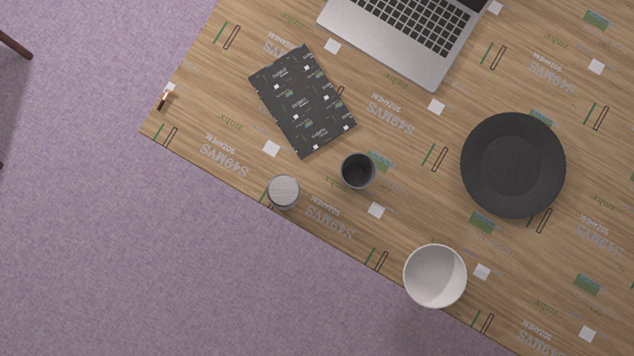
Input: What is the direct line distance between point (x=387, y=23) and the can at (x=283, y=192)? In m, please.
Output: 0.45 meters
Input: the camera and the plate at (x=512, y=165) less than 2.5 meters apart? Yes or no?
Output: Yes
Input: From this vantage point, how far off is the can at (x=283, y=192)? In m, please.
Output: 1.30 meters
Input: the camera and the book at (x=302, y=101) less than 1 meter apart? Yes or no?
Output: No
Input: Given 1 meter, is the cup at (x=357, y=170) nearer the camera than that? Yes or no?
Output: No
